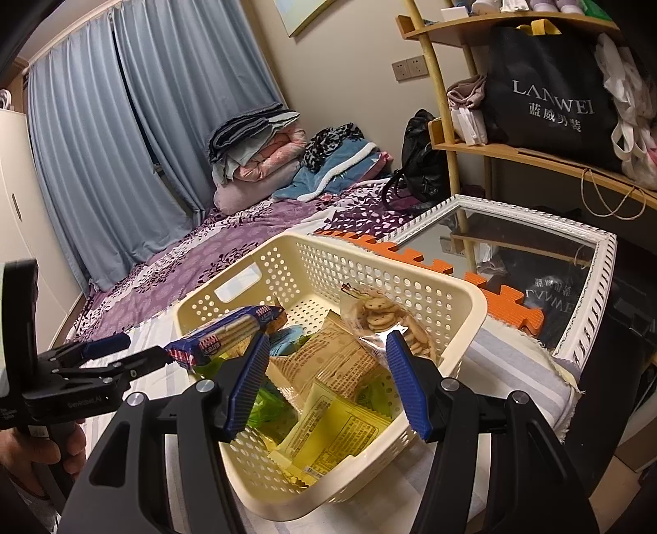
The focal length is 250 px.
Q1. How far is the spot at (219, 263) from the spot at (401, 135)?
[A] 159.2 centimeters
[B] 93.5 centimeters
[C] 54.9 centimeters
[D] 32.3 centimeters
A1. B

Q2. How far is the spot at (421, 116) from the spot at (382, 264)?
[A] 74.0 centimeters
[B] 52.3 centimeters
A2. A

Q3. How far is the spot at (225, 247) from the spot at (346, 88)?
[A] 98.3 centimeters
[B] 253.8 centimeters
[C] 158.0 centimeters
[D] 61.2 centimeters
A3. A

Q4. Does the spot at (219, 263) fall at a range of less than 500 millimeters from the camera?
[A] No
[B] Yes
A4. A

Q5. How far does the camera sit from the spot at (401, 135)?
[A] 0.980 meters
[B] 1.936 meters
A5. A

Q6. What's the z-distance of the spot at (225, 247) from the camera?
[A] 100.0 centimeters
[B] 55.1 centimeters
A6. A

